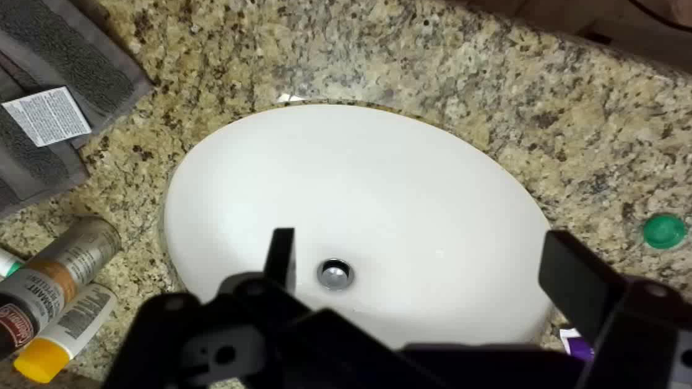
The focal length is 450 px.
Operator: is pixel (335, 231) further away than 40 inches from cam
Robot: No.
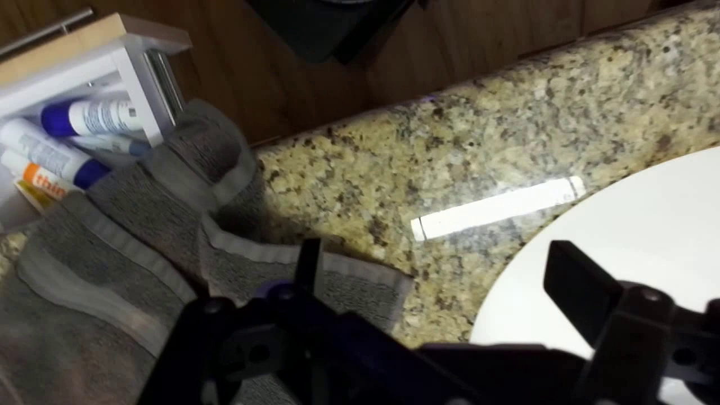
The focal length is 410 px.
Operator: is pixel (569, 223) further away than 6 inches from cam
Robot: Yes.
